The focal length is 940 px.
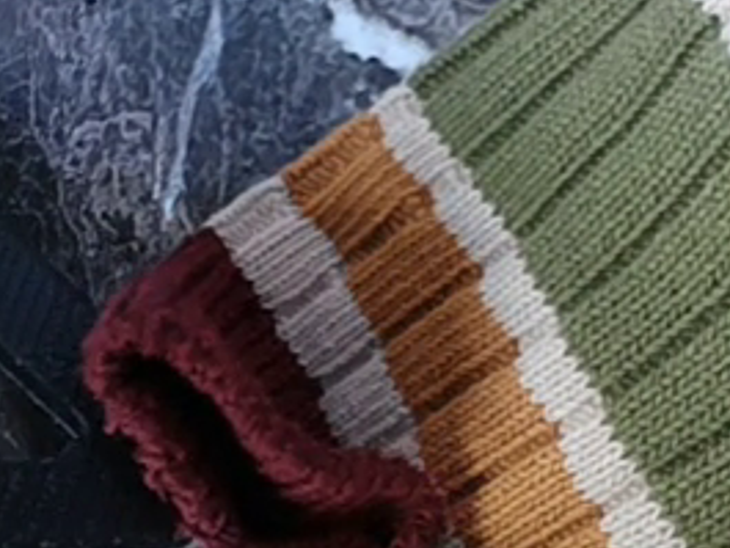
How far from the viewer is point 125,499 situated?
94mm

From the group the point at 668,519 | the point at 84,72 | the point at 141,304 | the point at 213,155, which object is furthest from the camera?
the point at 84,72

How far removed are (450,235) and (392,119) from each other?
0.055 ft

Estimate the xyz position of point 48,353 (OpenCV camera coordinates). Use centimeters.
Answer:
(-3.2, 0.9, 9.1)

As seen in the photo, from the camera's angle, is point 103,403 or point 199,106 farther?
point 199,106

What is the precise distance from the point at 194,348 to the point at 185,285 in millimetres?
13

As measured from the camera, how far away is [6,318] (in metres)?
0.089

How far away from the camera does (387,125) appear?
110 mm

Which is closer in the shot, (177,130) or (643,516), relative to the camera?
(643,516)

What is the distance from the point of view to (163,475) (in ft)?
0.314

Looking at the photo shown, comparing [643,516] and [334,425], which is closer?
[643,516]

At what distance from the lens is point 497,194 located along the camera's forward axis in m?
0.100

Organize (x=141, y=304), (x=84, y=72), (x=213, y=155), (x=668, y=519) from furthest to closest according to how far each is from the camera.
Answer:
1. (x=84, y=72)
2. (x=213, y=155)
3. (x=141, y=304)
4. (x=668, y=519)

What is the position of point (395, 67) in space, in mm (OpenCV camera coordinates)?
(4, -26, 117)

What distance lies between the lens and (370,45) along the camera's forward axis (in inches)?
4.73

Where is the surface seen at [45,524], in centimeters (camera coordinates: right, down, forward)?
(-3.1, 2.5, 8.8)

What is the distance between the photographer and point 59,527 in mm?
89

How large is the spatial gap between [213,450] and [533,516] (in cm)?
3.4

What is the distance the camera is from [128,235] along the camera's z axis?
14.5 cm

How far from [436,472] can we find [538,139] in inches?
1.45

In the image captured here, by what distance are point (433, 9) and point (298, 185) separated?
0.028 m

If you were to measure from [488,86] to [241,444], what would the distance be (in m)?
0.047

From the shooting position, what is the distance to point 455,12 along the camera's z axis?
0.113 metres
